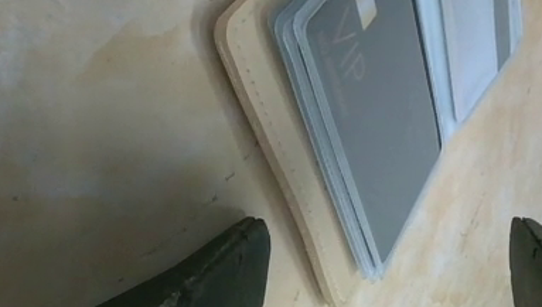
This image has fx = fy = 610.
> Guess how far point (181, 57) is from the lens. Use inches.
5.0in
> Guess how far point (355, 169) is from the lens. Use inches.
6.4in
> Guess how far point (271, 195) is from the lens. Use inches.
6.3in
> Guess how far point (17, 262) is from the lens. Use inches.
4.4in
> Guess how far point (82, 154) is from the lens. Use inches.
4.6in
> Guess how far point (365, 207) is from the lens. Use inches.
6.7in
